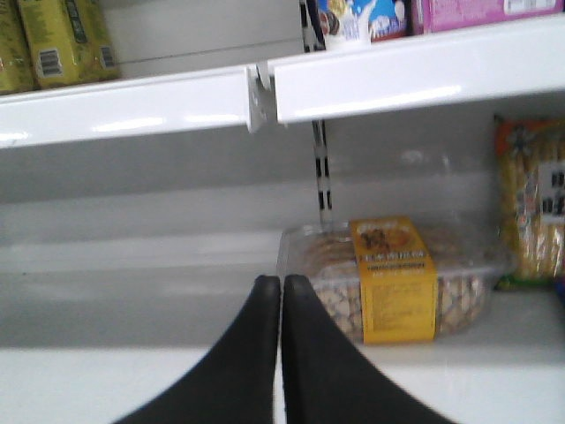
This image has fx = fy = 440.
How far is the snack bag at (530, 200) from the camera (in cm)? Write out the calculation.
Real size ≈ 19.5 cm
Opposite edges: (530, 120), (530, 285)
Size in the image = 285 − 120 = 165 px
Depth = focal length × real size ÷ size in the image = 440 × 19.5 ÷ 165 = 52.0 cm
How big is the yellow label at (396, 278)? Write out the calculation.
Real size ≈ 14.5 cm
Opposite edges: (389, 218), (404, 340)
Size in the image = √((404 − 389)² + (340 − 218)²) = 123 px
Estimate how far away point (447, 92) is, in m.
0.209
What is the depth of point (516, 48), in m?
0.201
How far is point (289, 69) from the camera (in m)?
0.224
